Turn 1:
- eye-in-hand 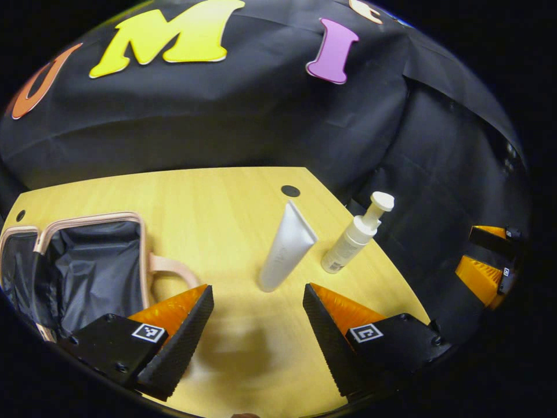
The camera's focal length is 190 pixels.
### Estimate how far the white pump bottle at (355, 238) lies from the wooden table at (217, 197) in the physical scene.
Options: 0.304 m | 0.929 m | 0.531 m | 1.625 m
0.304 m

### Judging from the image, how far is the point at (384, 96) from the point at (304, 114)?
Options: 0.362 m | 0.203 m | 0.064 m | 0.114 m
0.362 m

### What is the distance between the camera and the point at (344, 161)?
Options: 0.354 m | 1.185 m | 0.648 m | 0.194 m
0.648 m

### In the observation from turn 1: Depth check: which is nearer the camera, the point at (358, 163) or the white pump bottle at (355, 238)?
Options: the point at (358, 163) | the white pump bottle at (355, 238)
the white pump bottle at (355, 238)

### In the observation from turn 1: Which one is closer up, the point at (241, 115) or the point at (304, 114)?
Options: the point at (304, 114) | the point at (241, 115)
the point at (241, 115)

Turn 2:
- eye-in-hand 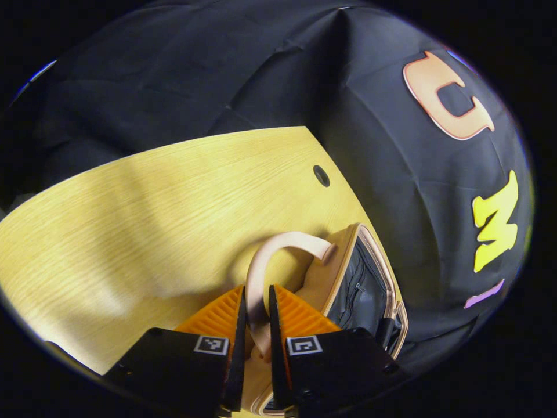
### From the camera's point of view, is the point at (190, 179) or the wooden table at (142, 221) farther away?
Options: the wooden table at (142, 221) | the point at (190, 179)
the point at (190, 179)

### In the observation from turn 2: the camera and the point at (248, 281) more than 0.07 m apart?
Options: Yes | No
Yes

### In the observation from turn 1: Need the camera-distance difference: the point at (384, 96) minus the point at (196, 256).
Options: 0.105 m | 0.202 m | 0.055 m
0.202 m

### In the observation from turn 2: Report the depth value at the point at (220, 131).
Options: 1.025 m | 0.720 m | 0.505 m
0.505 m

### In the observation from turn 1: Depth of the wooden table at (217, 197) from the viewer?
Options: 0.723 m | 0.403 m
0.403 m

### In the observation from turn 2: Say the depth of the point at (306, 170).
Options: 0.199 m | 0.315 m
0.315 m

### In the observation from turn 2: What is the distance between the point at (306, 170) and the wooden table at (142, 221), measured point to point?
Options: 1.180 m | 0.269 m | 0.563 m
0.269 m

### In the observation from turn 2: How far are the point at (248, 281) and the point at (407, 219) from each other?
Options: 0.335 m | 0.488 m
0.488 m

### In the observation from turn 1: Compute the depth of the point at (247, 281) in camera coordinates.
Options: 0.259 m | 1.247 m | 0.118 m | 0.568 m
0.259 m

